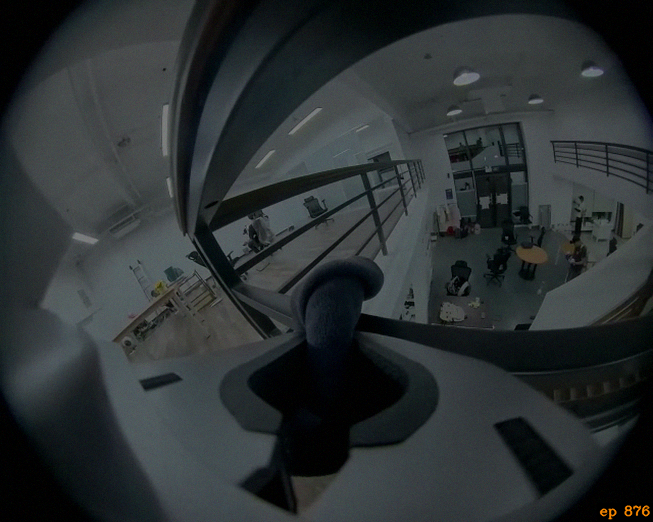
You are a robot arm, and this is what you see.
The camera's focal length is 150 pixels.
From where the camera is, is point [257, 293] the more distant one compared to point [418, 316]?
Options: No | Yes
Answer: No
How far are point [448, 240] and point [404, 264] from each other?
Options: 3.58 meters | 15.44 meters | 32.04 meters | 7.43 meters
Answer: 7.43 meters
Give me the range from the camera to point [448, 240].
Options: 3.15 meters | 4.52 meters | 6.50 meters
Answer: 6.50 meters
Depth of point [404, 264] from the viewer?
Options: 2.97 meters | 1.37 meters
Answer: 1.37 meters
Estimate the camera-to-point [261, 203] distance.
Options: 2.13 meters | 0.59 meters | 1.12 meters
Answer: 0.59 meters
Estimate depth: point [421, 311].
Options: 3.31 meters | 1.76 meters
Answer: 3.31 meters
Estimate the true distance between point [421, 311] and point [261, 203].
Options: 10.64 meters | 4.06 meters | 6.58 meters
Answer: 4.06 meters
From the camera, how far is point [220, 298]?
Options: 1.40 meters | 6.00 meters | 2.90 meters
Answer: 2.90 meters
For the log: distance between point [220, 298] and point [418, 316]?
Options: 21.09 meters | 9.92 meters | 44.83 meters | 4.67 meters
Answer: 4.67 meters
